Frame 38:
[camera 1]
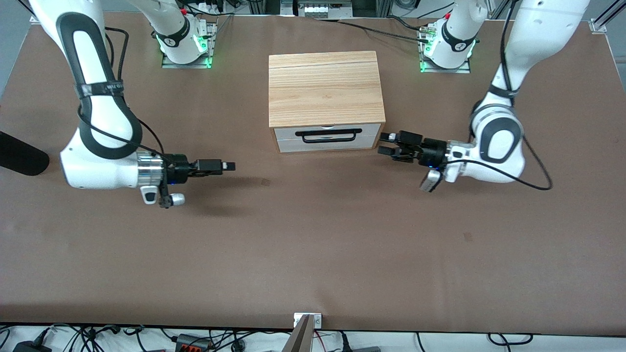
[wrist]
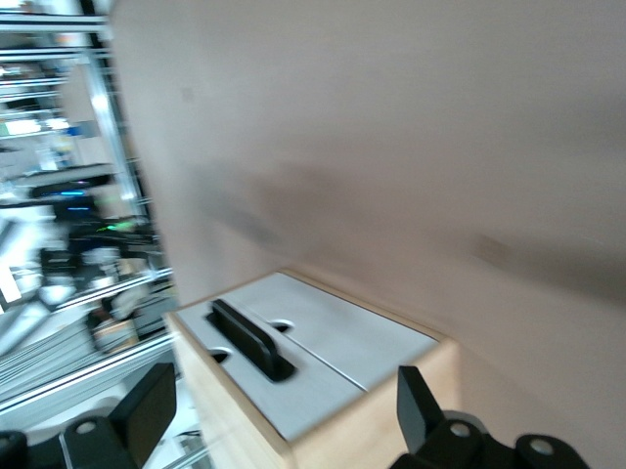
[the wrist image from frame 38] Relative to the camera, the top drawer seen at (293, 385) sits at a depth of 0.349 metres.
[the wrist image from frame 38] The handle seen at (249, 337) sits 0.399 metres from the camera.
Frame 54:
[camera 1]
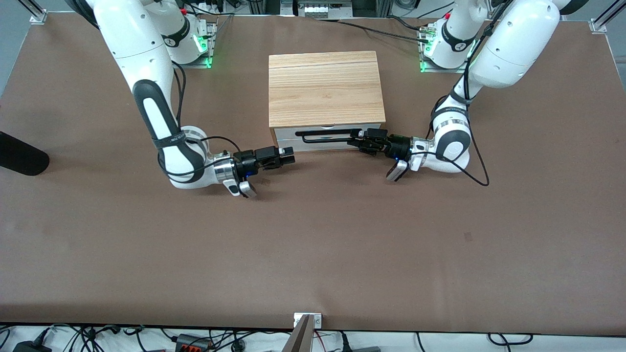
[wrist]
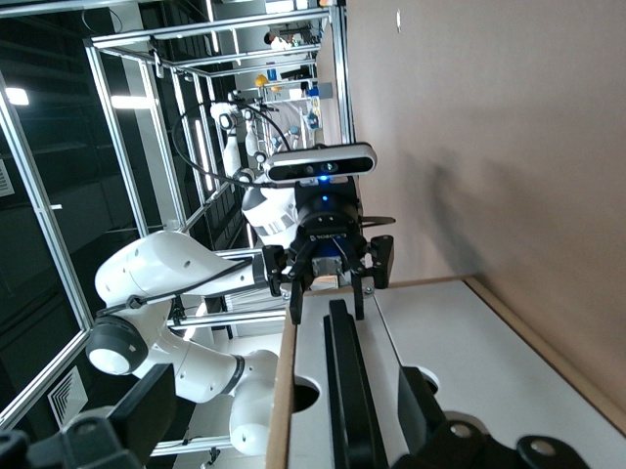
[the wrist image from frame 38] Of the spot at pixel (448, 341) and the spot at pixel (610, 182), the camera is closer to the spot at pixel (610, 182).
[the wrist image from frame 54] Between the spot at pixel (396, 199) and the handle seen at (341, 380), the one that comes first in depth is the handle seen at (341, 380).
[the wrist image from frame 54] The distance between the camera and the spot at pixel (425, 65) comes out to 0.496 metres.
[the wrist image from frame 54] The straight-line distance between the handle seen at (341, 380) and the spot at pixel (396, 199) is 0.589 metres.
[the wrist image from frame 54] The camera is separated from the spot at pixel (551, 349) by 0.269 metres.
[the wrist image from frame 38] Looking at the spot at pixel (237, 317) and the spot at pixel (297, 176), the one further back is the spot at pixel (297, 176).
